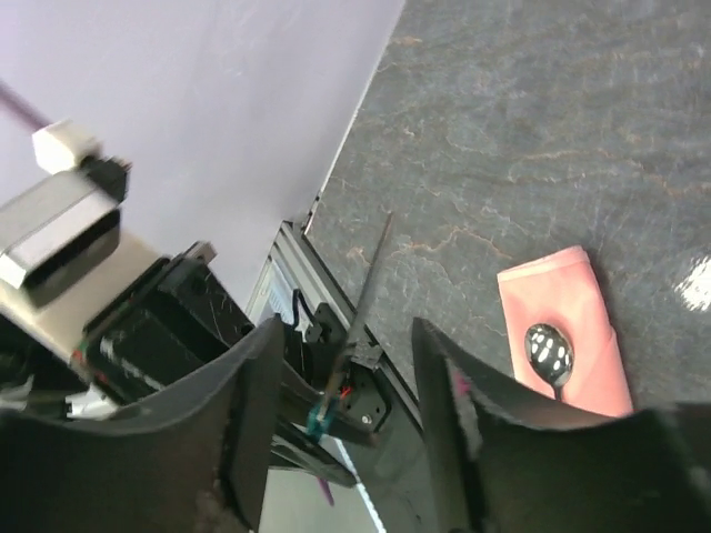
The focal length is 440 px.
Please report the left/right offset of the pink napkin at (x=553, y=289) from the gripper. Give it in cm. Right by 16.1cm.
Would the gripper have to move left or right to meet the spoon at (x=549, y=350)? Right.
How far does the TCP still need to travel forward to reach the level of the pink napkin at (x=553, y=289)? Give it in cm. 12.6cm.
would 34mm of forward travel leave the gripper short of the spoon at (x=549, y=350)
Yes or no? Yes.
